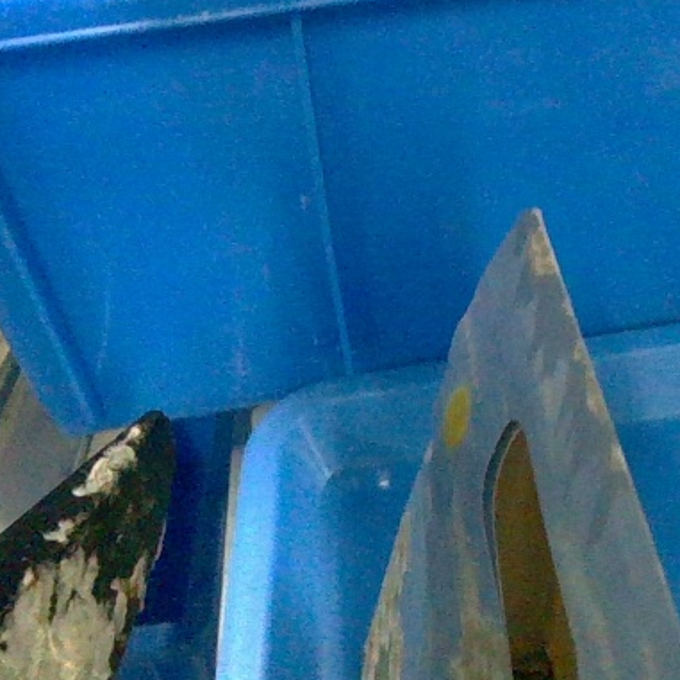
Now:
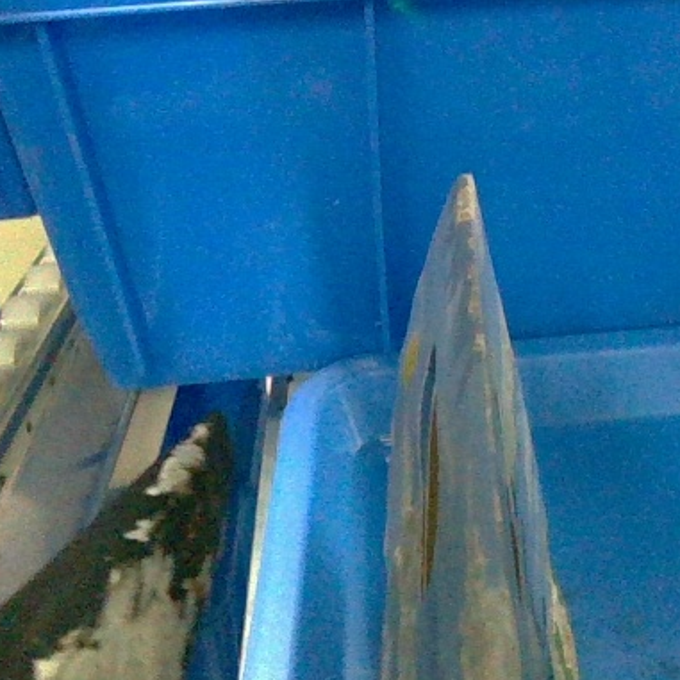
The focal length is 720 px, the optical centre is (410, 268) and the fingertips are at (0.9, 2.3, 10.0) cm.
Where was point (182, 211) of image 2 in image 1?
[117, 247]
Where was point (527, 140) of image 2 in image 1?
[486, 139]
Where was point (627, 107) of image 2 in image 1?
[591, 98]
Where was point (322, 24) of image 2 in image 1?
[247, 41]
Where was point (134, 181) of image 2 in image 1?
[59, 219]
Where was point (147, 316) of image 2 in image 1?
[92, 362]
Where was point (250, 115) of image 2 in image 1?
[178, 141]
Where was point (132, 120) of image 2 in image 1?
[50, 157]
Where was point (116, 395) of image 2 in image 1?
[68, 441]
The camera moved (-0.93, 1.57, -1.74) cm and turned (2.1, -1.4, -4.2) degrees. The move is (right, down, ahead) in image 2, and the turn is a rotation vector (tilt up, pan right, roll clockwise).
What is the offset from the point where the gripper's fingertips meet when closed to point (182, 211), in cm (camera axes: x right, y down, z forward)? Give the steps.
Same point in image 1: (117, 247)
Lens distortion: small
Corrected for the turn = (117, 247) rotated by (-2.1, 1.4, 4.2) degrees = (139, 253)
Parallax in x = 139 - 182 = -43 px
Pixels from centre = 139 - 410 = -271 px
Depth = (focal length · move right - pixels from centre · move ahead) / parallax = (720 · (-0.93) - (-271) · (-1.74)) / (-43) = (-669.6 - 471.54) / (-43) = -1141.14 / (-43) = 26.5 cm
Right of the camera = (x - centre x) · depth / focal length = (182 - 410) · 26.5 / 720 = -8.4 cm
Down from the camera = (y - centre y) · depth / focal length = (211 - 268) · 26.5 / 720 = -2.1 cm
From the fingertips = (right, down, depth) - fingertips = (-8.4, -2.1, 26.5) - (0.9, 2.3, 10.0) = (-9.3, -4.4, 16.5) cm
Would the fingertips close on that exact spot? no
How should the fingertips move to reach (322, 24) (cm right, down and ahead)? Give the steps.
Same point in image 1: (247, 41)
Lens distortion: small
Corrected for the turn = (247, 41) rotated by (-2.1, 1.4, 4.2) degrees = (283, 60)
Parallax in x = 283 - 322 = -39 px
Pixels from centre = 283 - 410 = -127 px
Depth = (focal length · move right - pixels from centre · move ahead) / parallax = (720 · (-0.93) - (-127) · (-1.74)) / (-39) = (-669.6 - 220.98) / (-39) = -890.58 / (-39) = 22.8 cm
Right of the camera = (x - centre x) · depth / focal length = (322 - 410) · 22.8 / 720 = -2.8 cm
Down from the camera = (y - centre y) · depth / focal length = (24 - 268) · 22.8 / 720 = -7.7 cm
From the fingertips = (right, down, depth) - fingertips = (-2.8, -7.7, 22.8) - (0.9, 2.3, 10.0) = (-3.7, -10.0, 12.8) cm
Would the fingertips close on that exact spot? no
